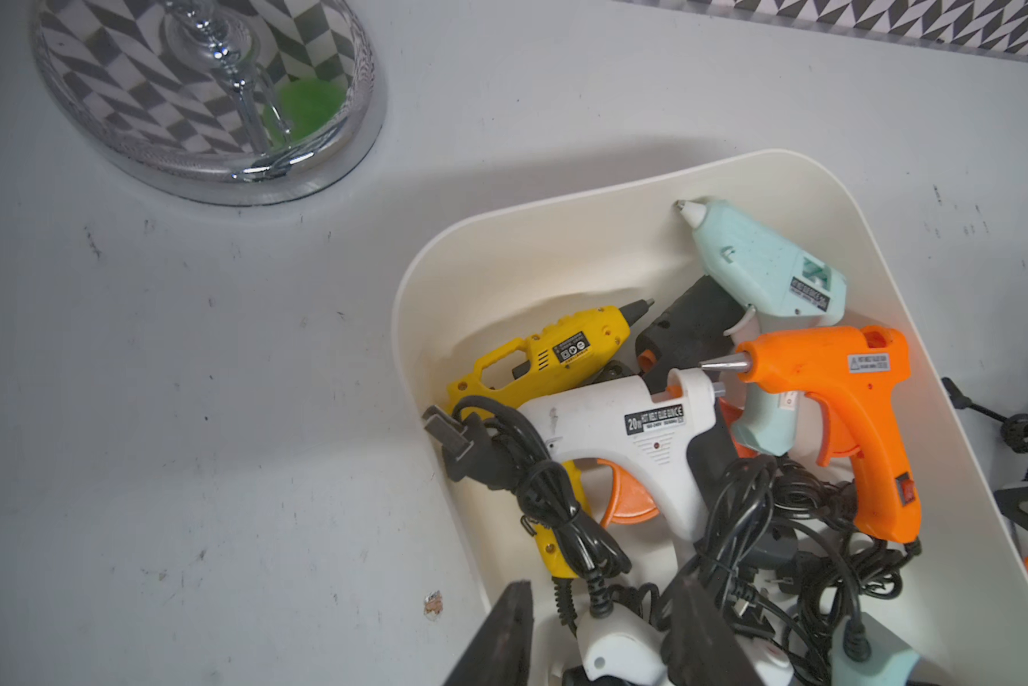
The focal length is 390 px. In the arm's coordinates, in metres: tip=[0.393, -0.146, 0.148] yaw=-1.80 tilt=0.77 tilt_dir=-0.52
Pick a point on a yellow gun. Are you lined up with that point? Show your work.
Yellow gun: at (575, 346)
Spot straight below the gripper: (521, 529)
Error right in the image ~ 0.031 m
Error up in the image ~ 0.086 m
Image right, in the arm's axes = (cos(yaw), sin(yaw)) = (cos(-1.80), sin(-1.80)) = (-0.227, -0.974)
Image up, in the arm's axes = (-sin(yaw), cos(yaw)) = (0.974, -0.227)
Move = error right * image right + error up * image up = 0.031 * (-0.227, -0.974) + 0.086 * (0.974, -0.227) = (0.077, -0.050) m
Target = tip + move = (0.393, -0.146) + (0.077, -0.050) = (0.470, -0.196) m
Length of the move = sqrt(0.077**2 + (-0.050)**2) = 0.092 m
Lined up (within 0.02 m)? 0.092 >= 0.02, so no
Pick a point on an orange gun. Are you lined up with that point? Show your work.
Orange gun: at (847, 365)
Spot straight below the gripper: (521, 529)
Error right in the image ~ 0.163 m
Error up in the image ~ 0.073 m
Image right, in the arm's axes = (cos(yaw), sin(yaw)) = (cos(-1.80), sin(-1.80)) = (-0.227, -0.974)
Image up, in the arm's axes = (-sin(yaw), cos(yaw)) = (0.974, -0.227)
Move = error right * image right + error up * image up = 0.163 * (-0.227, -0.974) + 0.073 * (0.974, -0.227) = (0.034, -0.175) m
Target = tip + move = (0.393, -0.146) + (0.034, -0.175) = (0.427, -0.321) m
Length of the move = sqrt(0.034**2 + (-0.175)**2) = 0.178 m
Lined up (within 0.02 m)? 0.178 >= 0.02, so no
